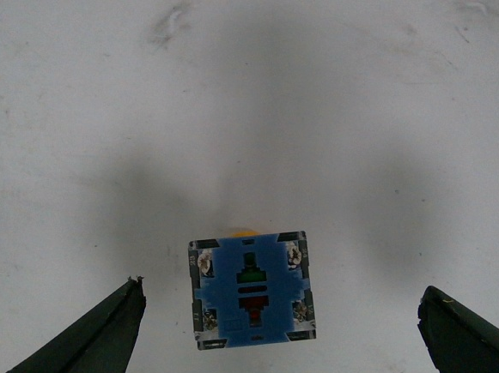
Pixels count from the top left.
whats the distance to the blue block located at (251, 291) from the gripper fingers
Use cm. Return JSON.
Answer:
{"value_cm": 0.9}
